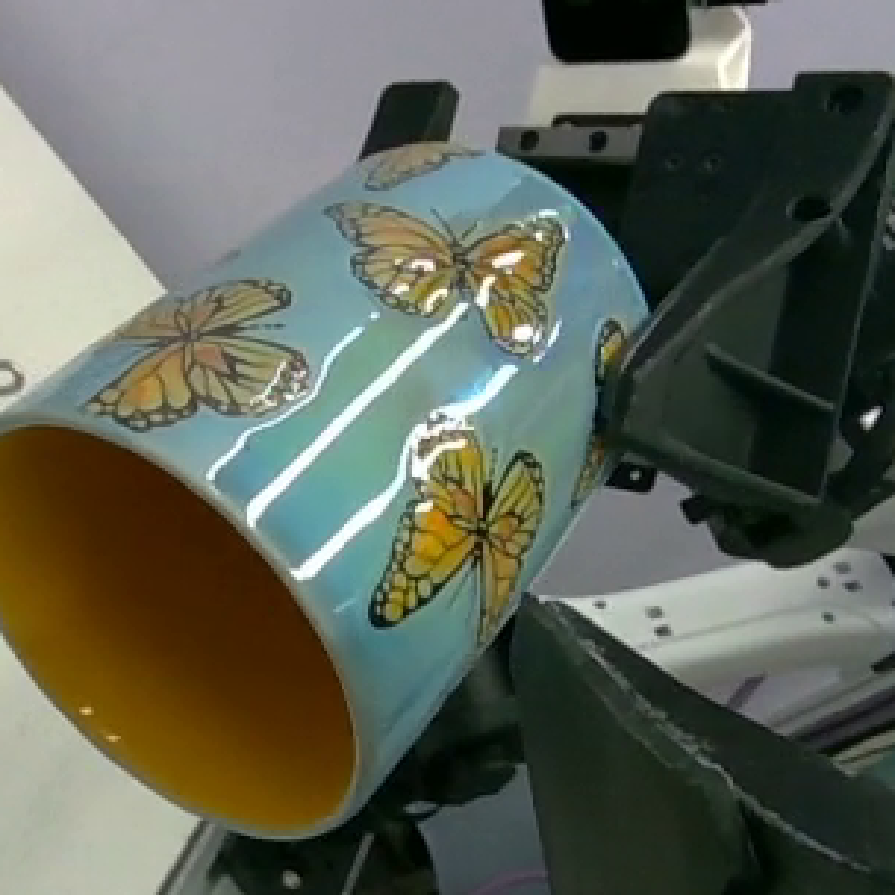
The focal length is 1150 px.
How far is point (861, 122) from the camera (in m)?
0.252
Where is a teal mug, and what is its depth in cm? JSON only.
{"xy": [263, 522], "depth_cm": 15.2}
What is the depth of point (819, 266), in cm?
26.0
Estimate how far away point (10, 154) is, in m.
0.775
